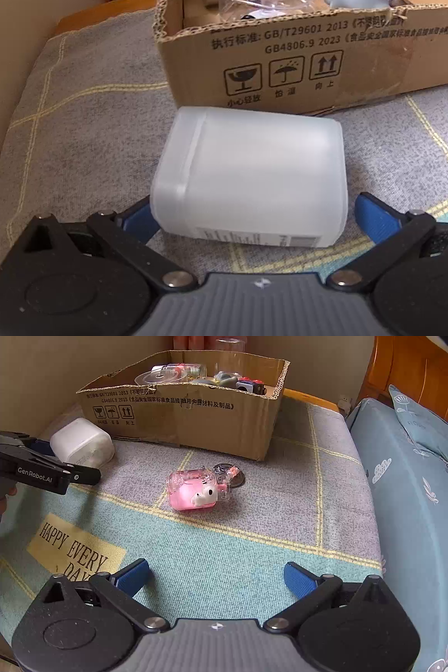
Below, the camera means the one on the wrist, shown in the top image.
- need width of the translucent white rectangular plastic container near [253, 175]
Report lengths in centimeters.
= 8.2
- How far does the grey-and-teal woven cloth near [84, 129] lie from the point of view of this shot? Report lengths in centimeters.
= 17.9
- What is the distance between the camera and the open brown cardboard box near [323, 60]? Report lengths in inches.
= 6.0
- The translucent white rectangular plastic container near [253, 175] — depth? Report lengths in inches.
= 4.6
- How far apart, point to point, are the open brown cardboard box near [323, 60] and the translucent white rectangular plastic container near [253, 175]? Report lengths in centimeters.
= 7.8
